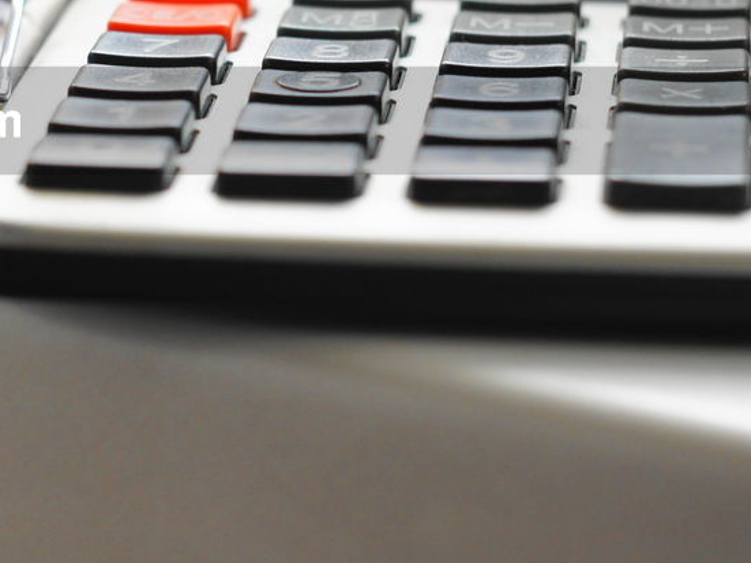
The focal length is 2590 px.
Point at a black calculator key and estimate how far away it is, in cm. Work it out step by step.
Pixel: (126, 117)
Edge pixels: (52, 115), (195, 122)
Apparent span = sqrt((195 - 52)**2 + (122 - 115)**2) = 143 px
Real span ~ 1.4 cm
Depth = focal length * real span / apparent span = 2590 * 1.4 / 143 = 25.4 cm
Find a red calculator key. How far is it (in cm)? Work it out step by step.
Pixel: (177, 21)
Edge pixels: (113, 17), (239, 23)
Apparent span = sqrt((239 - 113)**2 + (23 - 17)**2) = 126 px
Real span ~ 1.3 cm
Depth = focal length * real span / apparent span = 2590 * 1.3 / 126 = 26.7 cm
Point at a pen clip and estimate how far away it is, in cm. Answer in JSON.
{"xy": [11, 36], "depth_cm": 27.6}
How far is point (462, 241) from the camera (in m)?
0.230
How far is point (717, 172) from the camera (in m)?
0.235
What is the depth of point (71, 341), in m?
0.239
